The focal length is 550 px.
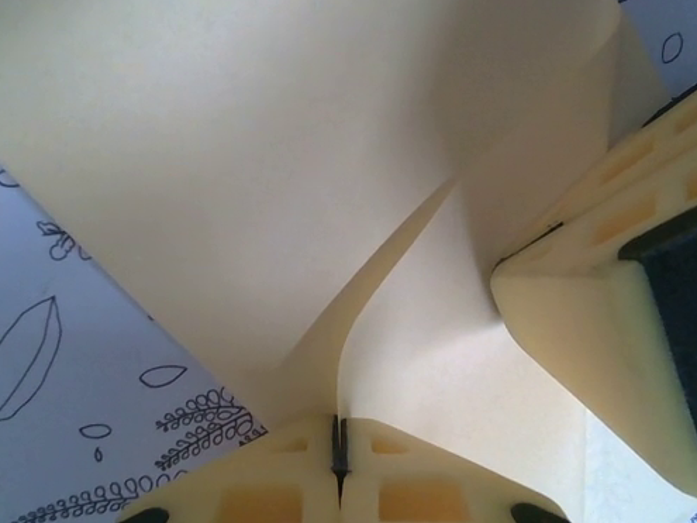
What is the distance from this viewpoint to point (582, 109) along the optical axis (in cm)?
10.2

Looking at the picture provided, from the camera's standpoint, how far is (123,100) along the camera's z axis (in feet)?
0.260

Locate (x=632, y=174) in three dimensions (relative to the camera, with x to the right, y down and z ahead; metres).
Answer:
(0.043, -0.013, 0.085)

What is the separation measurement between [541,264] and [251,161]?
4.7 centimetres

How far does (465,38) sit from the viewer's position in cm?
9.4

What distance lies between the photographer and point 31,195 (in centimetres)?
7.7

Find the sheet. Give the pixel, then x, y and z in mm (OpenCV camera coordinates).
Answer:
(241,117), at (-17, -22, 84)

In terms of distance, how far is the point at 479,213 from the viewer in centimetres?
9.8

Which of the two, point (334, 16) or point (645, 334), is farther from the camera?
point (334, 16)

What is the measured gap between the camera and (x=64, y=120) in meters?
0.077

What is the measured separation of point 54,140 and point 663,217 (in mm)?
81

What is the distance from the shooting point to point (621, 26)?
0.336ft

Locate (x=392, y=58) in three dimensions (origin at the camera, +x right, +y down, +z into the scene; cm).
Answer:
(0.7, -3.4, 9.0)

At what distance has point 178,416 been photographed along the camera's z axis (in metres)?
0.089

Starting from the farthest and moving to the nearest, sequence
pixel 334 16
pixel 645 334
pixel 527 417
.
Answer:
pixel 527 417 > pixel 334 16 > pixel 645 334

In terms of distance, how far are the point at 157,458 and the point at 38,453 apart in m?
0.018

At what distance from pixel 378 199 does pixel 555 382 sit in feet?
0.170

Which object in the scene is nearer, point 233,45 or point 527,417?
point 233,45
